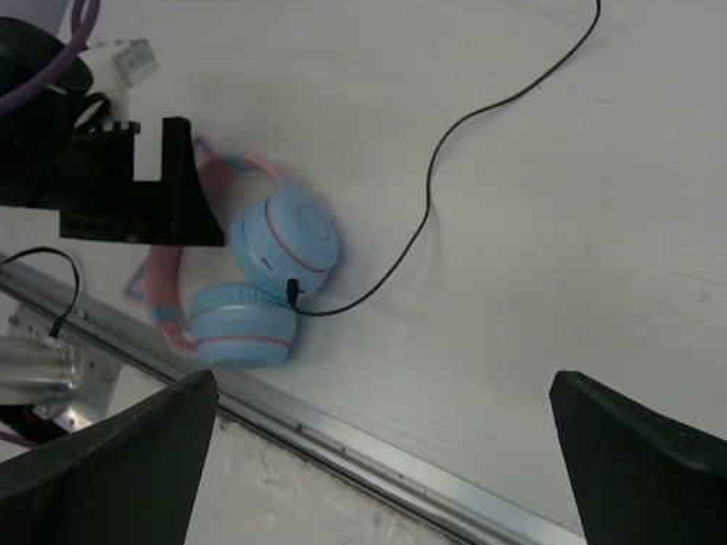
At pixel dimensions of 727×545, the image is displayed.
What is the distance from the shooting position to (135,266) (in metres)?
0.577

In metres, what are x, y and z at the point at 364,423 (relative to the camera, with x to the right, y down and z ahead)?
(0.001, 0.111, 0.413)

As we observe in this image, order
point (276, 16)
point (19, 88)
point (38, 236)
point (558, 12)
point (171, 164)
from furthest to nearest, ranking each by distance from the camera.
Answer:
point (38, 236), point (276, 16), point (171, 164), point (558, 12), point (19, 88)

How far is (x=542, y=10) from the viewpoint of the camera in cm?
41.2

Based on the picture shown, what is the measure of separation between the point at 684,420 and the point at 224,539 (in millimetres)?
352

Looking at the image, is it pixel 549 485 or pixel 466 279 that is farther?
pixel 466 279

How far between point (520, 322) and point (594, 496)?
10.23 inches

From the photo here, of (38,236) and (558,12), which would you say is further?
(38,236)

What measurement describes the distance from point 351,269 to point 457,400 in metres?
0.133

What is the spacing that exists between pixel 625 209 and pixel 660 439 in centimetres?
29.4

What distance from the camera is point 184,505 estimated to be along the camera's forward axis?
0.414 ft

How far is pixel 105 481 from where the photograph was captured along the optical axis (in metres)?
0.092

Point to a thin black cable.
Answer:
[497, 105]

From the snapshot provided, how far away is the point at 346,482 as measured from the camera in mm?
408

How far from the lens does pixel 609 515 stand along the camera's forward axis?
10.9cm

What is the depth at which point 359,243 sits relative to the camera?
448mm

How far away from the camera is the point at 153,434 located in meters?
0.110

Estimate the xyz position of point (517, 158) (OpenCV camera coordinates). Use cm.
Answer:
(10.9, -8.0, 39.6)
